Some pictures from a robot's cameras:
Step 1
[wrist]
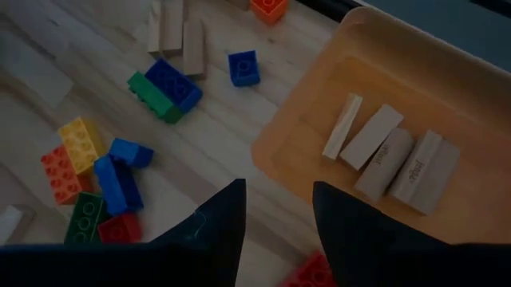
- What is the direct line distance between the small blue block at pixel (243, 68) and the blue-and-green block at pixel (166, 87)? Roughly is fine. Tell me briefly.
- Roughly 9 cm in a straight line.
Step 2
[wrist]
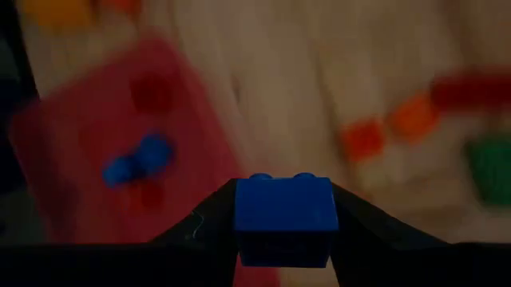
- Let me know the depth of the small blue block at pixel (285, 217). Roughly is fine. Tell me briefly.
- Maybe 8 cm.
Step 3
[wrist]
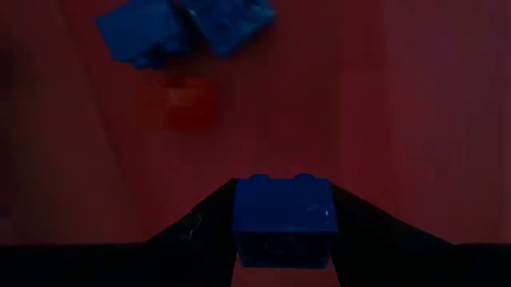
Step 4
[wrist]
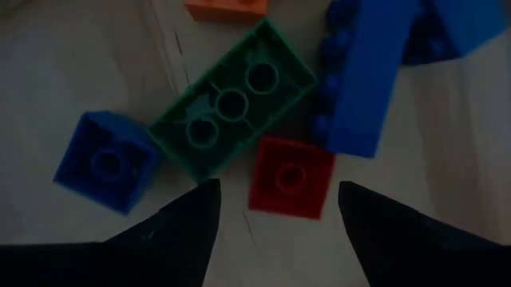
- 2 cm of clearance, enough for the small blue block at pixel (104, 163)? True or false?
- False
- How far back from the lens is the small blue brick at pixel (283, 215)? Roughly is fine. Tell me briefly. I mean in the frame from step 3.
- The camera is 7 cm from the small blue brick at pixel (283, 215).
